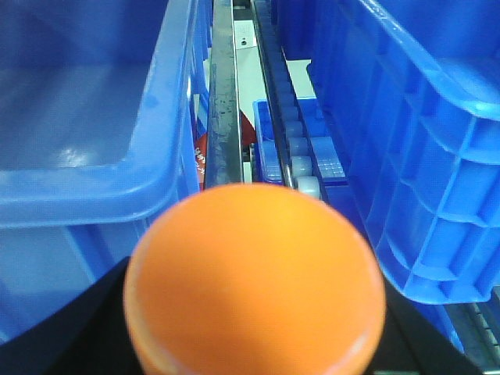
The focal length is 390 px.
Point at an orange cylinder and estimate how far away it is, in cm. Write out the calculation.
Pixel: (252, 280)
Edge pixels: (126, 279), (381, 279)
Span in pixels = 381 − 126 = 255 px
True span ≈ 5.0 cm
Depth = focal length × true span ÷ span in pixels = 390 × 5.0 ÷ 255 = 7.6 cm
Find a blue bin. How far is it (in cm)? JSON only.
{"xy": [101, 76], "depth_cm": 51.8}
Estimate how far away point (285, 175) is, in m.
0.409
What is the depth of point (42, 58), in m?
0.527
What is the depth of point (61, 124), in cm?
44.2
